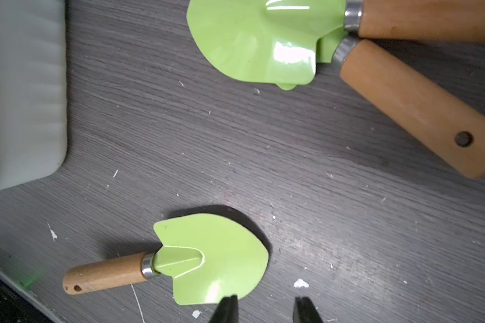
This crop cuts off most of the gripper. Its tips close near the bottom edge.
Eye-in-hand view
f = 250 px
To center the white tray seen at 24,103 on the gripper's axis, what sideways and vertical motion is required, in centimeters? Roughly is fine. 19 cm to the left / 4 cm up
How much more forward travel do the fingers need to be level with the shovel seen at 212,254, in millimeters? 82 mm
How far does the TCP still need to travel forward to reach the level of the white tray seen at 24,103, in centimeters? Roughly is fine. 13 cm
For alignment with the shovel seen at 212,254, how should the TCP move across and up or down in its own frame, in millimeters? 46 mm to the left / 56 mm down
